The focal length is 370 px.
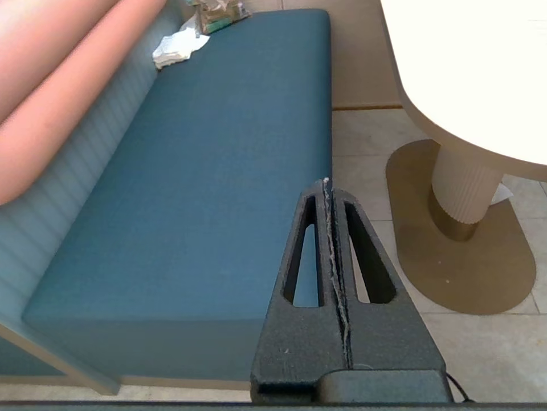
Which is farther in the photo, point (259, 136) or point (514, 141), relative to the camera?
point (259, 136)

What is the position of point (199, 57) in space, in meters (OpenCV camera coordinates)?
(-0.222, -0.450, 1.156)

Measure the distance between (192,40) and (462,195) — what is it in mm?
959

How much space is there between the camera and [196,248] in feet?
2.10

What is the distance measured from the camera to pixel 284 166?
0.75 m

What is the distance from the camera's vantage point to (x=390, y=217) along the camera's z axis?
1220 mm

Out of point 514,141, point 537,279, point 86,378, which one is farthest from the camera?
point 537,279

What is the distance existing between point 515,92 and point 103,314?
24.39 inches

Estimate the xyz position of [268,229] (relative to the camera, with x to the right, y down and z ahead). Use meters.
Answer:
(-0.008, 0.041, 0.649)

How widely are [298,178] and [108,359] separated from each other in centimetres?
50.5

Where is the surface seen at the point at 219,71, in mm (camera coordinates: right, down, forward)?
(-150, -379, 1070)

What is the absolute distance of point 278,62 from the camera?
1.06 meters

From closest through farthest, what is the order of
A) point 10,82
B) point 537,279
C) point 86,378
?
point 10,82 < point 86,378 < point 537,279

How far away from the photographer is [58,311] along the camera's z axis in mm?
597

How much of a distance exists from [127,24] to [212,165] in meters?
0.39

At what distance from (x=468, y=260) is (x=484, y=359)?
0.28 metres

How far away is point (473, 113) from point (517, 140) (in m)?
0.05

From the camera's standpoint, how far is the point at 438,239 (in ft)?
3.69

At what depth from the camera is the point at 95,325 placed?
1.941 feet

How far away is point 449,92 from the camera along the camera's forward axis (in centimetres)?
38.8

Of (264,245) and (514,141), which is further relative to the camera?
(264,245)

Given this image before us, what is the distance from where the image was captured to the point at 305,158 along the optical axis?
0.76 m

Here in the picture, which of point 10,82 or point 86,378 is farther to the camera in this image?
point 86,378
